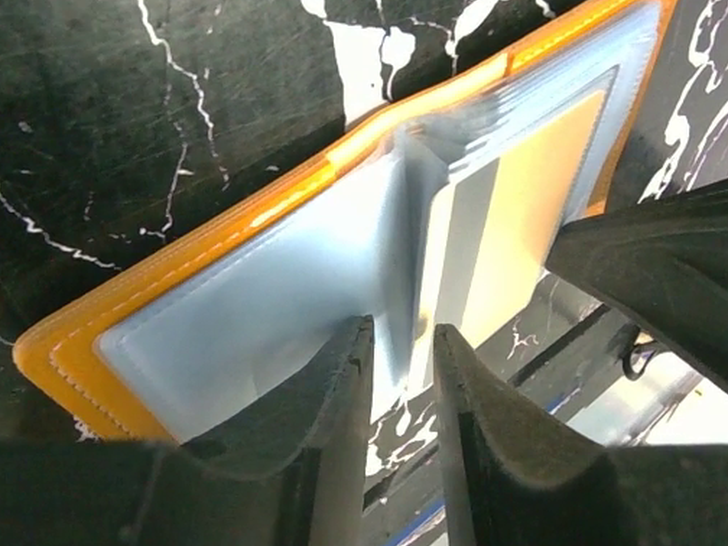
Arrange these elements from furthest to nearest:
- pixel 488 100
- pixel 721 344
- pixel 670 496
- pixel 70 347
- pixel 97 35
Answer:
pixel 721 344
pixel 488 100
pixel 70 347
pixel 97 35
pixel 670 496

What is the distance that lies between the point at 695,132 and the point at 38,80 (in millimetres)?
240

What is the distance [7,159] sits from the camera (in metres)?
0.081

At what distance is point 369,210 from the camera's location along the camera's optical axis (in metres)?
0.123

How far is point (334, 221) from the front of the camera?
0.387ft

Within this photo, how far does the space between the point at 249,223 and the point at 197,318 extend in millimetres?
19

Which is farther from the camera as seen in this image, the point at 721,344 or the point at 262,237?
the point at 721,344

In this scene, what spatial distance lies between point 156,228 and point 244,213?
1.4 centimetres

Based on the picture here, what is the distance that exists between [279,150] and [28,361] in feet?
0.166

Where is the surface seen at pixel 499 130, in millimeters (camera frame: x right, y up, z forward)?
(27, 28, 120)

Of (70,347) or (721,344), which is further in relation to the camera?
(721,344)

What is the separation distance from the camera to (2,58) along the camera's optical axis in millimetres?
73

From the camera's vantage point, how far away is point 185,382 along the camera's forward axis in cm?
11.7

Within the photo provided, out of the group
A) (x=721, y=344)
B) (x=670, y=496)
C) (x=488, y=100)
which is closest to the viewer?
(x=670, y=496)

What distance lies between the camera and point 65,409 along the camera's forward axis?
4.20 inches

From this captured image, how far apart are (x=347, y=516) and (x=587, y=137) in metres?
0.108

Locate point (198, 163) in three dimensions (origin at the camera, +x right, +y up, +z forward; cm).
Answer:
(-2.6, 1.7, 10.0)

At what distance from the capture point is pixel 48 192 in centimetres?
8.7

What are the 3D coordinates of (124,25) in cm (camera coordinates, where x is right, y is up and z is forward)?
(-3.0, 3.1, 7.9)

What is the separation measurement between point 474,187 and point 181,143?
0.061m

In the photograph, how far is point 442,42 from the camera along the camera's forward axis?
4.61 inches

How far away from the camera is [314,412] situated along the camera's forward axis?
8.9 centimetres
